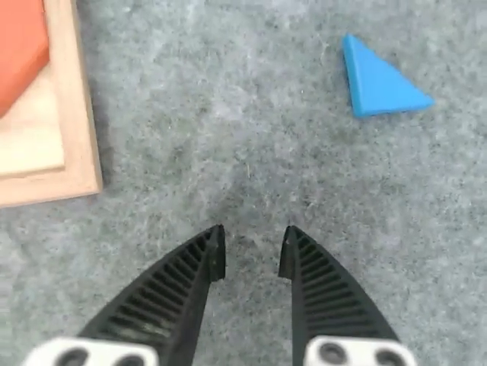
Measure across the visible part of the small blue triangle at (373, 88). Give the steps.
Real size: about 2.6 cm
Opposite edges: (354, 114), (392, 65)
Size in the image = sqrt((392 - 354)^2 + (114 - 65)^2) = 62 px
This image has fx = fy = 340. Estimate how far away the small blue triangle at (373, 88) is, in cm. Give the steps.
Distance from the camera = focal length * real size / size in the image = 340 * 2.6 / 62 = 14.3 cm
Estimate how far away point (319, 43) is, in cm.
15.2
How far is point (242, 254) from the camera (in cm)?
14.1
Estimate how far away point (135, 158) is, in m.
0.139
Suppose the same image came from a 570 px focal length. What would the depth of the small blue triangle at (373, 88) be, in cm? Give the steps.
Distance from the camera = focal length * real size / size in the image = 570 * 2.6 / 62 = 23.9 cm
